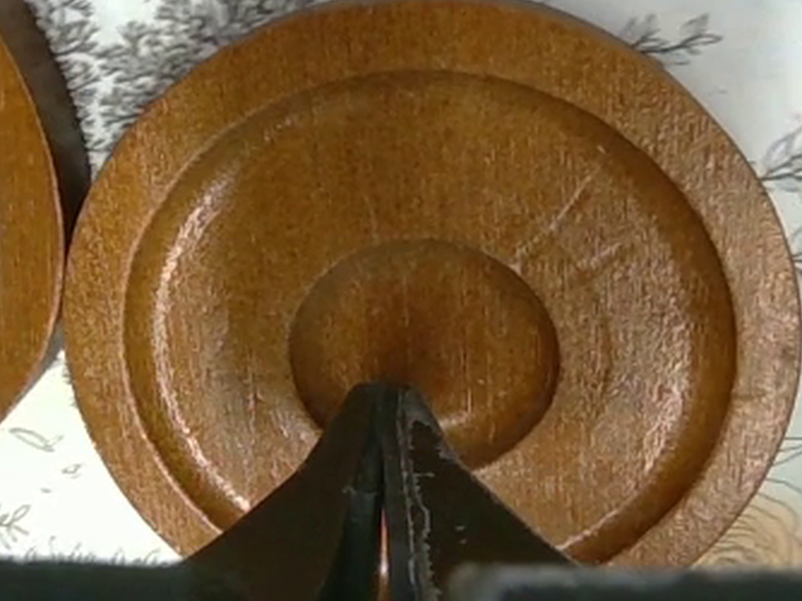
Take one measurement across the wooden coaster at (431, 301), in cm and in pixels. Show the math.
Actual size ≈ 10.5 cm
Edges: (71, 262), (796, 286)
Apparent size = √((796 - 71)² + (286 - 262)²) = 725 px
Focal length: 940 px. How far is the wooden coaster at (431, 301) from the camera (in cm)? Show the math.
Distance from the camera = focal length × actual size / apparent size = 940 × 10.5 / 725 = 13.6 cm
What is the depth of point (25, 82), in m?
0.129
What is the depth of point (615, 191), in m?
0.132
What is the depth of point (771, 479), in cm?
15.5
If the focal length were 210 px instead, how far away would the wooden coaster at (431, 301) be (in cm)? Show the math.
Distance from the camera = focal length × actual size / apparent size = 210 × 10.5 / 725 = 3.0 cm
